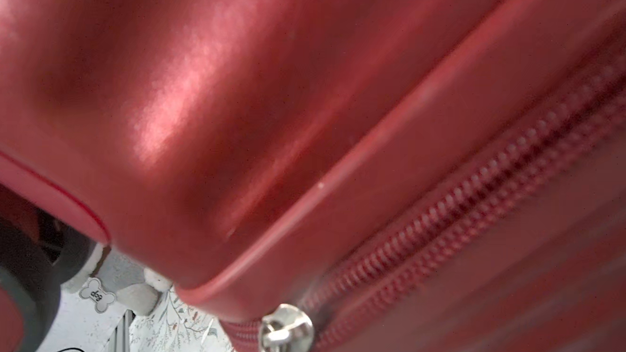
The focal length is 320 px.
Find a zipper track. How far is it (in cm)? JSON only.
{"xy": [621, 89], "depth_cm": 4.9}
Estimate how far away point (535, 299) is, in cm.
7.7
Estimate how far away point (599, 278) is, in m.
0.074
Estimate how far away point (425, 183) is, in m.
0.059
